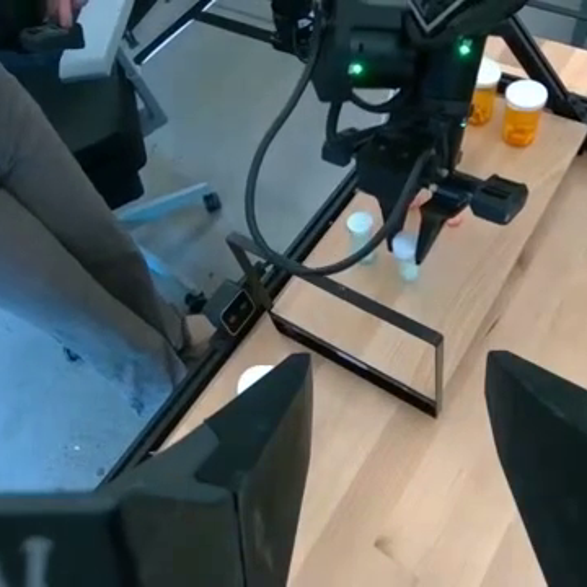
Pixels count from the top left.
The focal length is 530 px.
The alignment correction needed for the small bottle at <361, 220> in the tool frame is 0.007 m to the left and 0.066 m down.
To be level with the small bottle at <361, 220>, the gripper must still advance 0.423 m.
